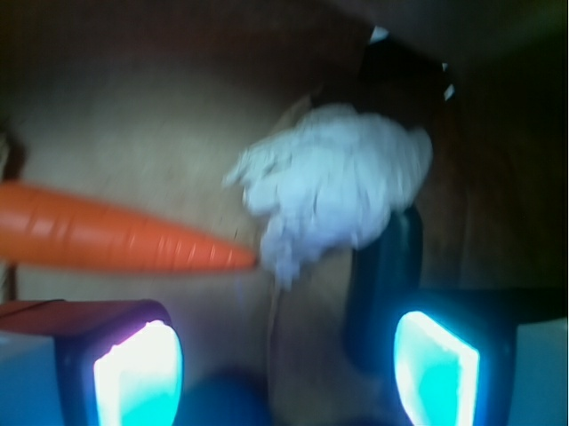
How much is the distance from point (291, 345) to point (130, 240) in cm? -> 7.5
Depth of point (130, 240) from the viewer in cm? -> 9.5
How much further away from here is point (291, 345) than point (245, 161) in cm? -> 3.6
